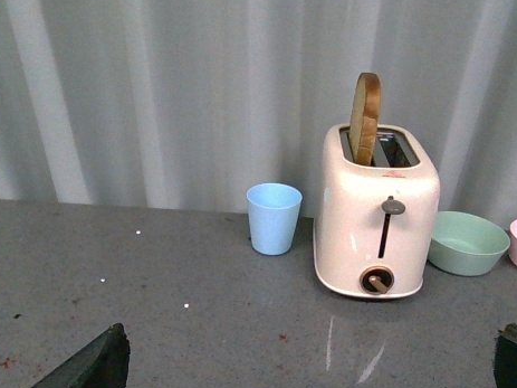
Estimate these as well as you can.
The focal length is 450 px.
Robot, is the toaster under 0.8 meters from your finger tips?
Yes.

